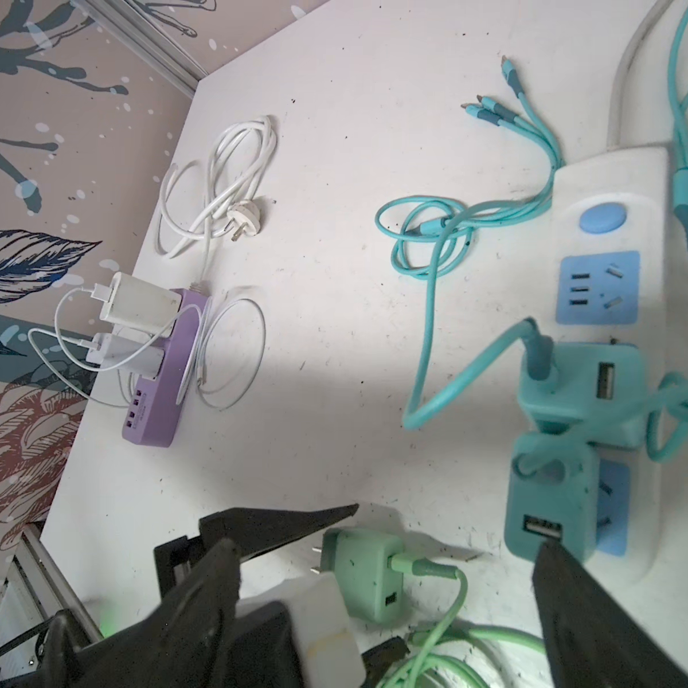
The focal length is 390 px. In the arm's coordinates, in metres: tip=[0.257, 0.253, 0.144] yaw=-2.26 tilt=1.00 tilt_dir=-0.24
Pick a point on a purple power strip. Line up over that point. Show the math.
Purple power strip: pixel (150, 405)
Going straight down, the gripper lands at: (531, 531)
Offset right in the image ≈ -0.357 m
Offset up in the image ≈ 0.105 m
Image right, in the arm's axes = (cos(yaw), sin(yaw)) = (cos(-2.26), sin(-2.26)) = (-0.636, -0.772)
Image up, in the arm's axes = (-sin(yaw), cos(yaw)) = (0.772, -0.636)
Move = offset right × image right + offset up × image up = -0.357 × (-0.636, -0.772) + 0.105 × (0.772, -0.636) = (0.308, 0.209) m
New position = tip + move = (0.257, 0.253) + (0.308, 0.209) = (0.565, 0.462) m
Distance to move = √(0.308² + 0.209²) = 0.372 m
Lined up to begin with (within 0.02 m)? 0.372 ≥ 0.02, so no
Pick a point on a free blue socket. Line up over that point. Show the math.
Free blue socket: pixel (597, 285)
Going straight down, the gripper lands at: (531, 531)
Offset right in the image ≈ 0.054 m
Offset up in the image ≈ 0.101 m
Image right, in the arm's axes = (cos(yaw), sin(yaw)) = (cos(-2.26), sin(-2.26)) = (-0.636, -0.772)
Image up, in the arm's axes = (-sin(yaw), cos(yaw)) = (0.772, -0.636)
Move = offset right × image right + offset up × image up = 0.054 × (-0.636, -0.772) + 0.101 × (0.772, -0.636) = (0.044, -0.106) m
New position = tip + move = (0.257, 0.253) + (0.044, -0.106) = (0.301, 0.147) m
Distance to move = √(0.044² + (-0.106)²) = 0.115 m
Lined up to begin with (within 0.02 m)? 0.115 ≥ 0.02, so no
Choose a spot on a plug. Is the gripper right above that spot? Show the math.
Plug: pixel (371, 572)
Going straight down, the gripper lands at: (531, 531)
Offset right in the image ≈ -0.083 m
Offset up in the image ≈ -0.019 m
Image right, in the arm's axes = (cos(yaw), sin(yaw)) = (cos(-2.26), sin(-2.26)) = (-0.636, -0.772)
Image up, in the arm's axes = (-sin(yaw), cos(yaw)) = (0.772, -0.636)
Move = offset right × image right + offset up × image up = -0.083 × (-0.636, -0.772) + (-0.019) × (0.772, -0.636) = (0.038, 0.076) m
New position = tip + move = (0.257, 0.253) + (0.038, 0.076) = (0.295, 0.329) m
Distance to move = √(0.038² + 0.076²) = 0.085 m
Lined up (within 0.02 m)? 0.085 ≥ 0.02, so no
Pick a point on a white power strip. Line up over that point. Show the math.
White power strip: pixel (609, 178)
Going straight down, the gripper lands at: (531, 531)
Offset right in the image ≈ 0.069 m
Offset up in the image ≈ 0.152 m
Image right, in the arm's axes = (cos(yaw), sin(yaw)) = (cos(-2.26), sin(-2.26)) = (-0.636, -0.772)
Image up, in the arm's axes = (-sin(yaw), cos(yaw)) = (0.772, -0.636)
Move = offset right × image right + offset up × image up = 0.069 × (-0.636, -0.772) + 0.152 × (0.772, -0.636) = (0.073, -0.150) m
New position = tip + move = (0.257, 0.253) + (0.073, -0.150) = (0.330, 0.103) m
Distance to move = √(0.073² + (-0.150)²) = 0.167 m
Lined up to begin with (within 0.02 m)? 0.167 ≥ 0.02, so no
